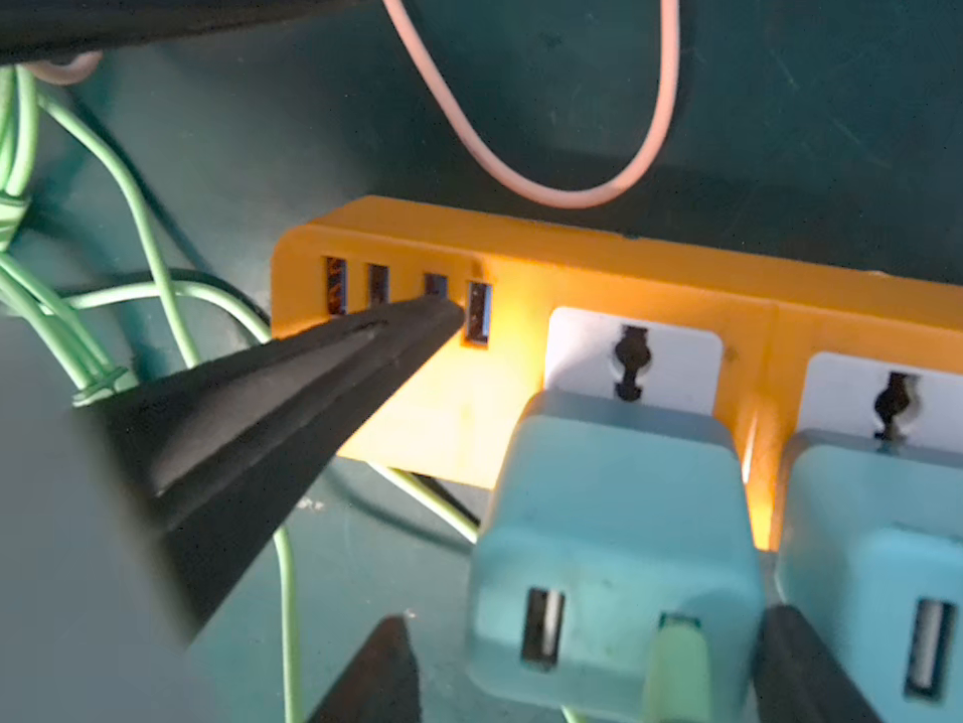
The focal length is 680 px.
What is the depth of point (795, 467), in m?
0.115
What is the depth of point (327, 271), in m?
0.137
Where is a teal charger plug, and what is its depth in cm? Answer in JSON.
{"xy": [613, 547], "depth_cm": 9.4}
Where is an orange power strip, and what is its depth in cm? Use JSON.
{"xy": [787, 311], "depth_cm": 12.3}
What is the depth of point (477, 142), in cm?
16.0
